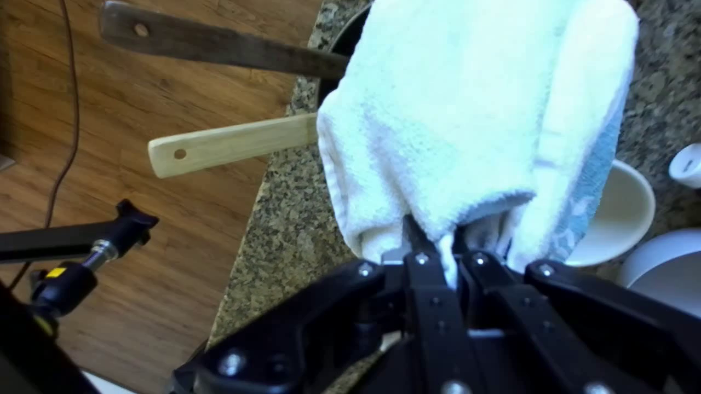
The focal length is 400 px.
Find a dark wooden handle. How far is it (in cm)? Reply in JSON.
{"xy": [151, 33], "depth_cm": 22.7}
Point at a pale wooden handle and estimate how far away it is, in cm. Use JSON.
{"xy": [188, 152], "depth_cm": 27.2}
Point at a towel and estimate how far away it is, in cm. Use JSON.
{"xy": [451, 116], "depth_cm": 14.1}
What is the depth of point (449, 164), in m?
0.137
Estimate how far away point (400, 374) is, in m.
0.083
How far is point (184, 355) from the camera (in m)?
2.538
